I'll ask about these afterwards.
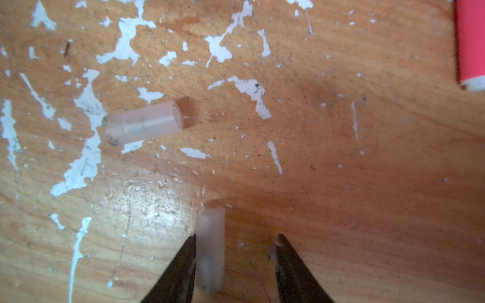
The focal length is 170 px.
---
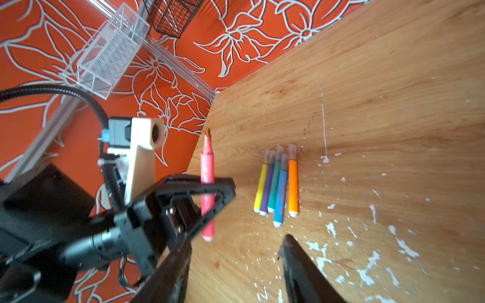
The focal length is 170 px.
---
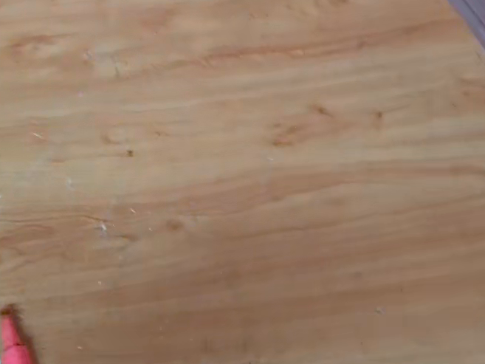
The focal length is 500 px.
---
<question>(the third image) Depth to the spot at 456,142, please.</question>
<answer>Roughly 38.2 cm.</answer>
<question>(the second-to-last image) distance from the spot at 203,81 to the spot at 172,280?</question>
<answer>Roughly 85.5 cm.</answer>
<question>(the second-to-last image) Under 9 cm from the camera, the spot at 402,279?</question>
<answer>Nope.</answer>
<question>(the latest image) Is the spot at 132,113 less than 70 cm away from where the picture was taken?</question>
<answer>Yep.</answer>
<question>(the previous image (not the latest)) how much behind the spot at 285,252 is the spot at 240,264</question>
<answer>Roughly 24.8 cm.</answer>
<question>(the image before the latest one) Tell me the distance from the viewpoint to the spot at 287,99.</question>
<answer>Roughly 44.7 cm.</answer>
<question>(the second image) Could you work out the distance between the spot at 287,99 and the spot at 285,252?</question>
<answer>Roughly 41.1 cm.</answer>
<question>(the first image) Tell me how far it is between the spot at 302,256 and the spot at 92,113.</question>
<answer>Roughly 14.5 cm.</answer>
